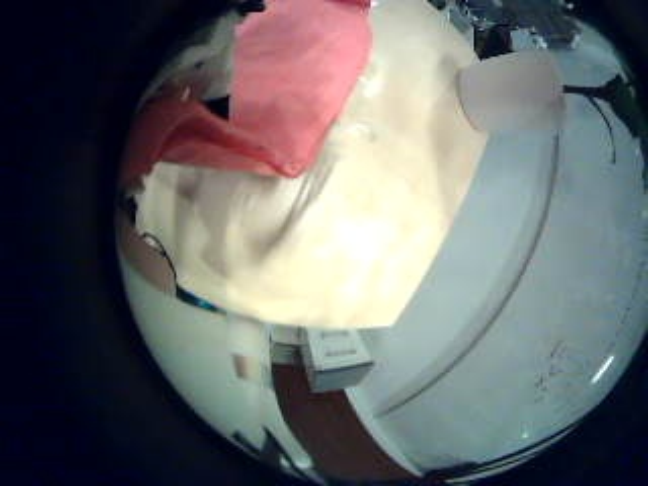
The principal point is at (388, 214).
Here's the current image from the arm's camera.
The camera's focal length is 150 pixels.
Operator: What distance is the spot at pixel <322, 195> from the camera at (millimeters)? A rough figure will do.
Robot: 191 mm
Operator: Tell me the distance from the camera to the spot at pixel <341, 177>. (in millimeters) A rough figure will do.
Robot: 196 mm
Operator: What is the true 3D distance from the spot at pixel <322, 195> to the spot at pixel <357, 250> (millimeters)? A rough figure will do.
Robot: 103 mm
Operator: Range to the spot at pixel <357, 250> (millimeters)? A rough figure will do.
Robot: 239 mm
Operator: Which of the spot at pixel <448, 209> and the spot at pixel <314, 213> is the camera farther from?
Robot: The spot at pixel <448, 209>
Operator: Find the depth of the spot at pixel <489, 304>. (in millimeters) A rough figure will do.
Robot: 527 mm
